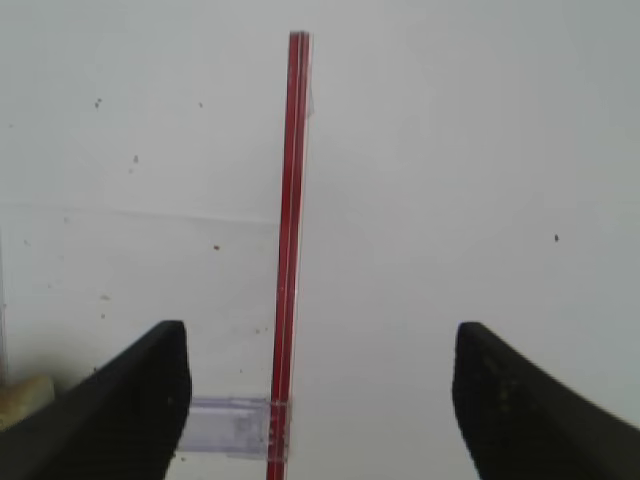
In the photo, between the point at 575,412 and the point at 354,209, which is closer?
the point at 575,412

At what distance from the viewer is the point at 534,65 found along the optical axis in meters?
0.263

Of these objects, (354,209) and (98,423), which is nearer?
(98,423)

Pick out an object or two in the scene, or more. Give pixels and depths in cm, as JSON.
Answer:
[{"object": "red strip", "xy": [292, 251], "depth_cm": 27.6}]

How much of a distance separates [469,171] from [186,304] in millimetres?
176

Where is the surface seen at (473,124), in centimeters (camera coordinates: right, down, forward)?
(8.2, -5.5, 26.7)

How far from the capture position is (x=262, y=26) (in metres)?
0.253

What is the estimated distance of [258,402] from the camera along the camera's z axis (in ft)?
0.962

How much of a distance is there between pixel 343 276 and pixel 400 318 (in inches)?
1.68

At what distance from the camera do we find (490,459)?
9.8 centimetres

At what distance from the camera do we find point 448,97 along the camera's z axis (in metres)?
0.264

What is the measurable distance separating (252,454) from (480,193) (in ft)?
0.679

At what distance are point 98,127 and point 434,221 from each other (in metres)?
0.189

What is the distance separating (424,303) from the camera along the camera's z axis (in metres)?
0.286

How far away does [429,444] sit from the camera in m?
0.304

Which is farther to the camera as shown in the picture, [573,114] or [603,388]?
[603,388]

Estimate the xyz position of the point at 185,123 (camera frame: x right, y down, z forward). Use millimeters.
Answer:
(-73, -54, 260)

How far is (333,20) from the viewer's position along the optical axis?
25.4 centimetres
